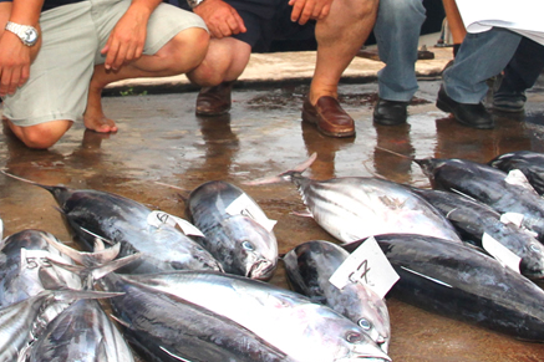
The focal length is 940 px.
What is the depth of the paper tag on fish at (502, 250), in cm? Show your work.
Opposite edges: (481, 238), (519, 266)
Real size ≈ 12.4 cm
Size in pixels = √((519 - 481)² + (266 - 238)²) = 47 px
Distance from the camera = focal length × real size / size in pixels = 940 × 12.4 / 47 = 248.0 cm
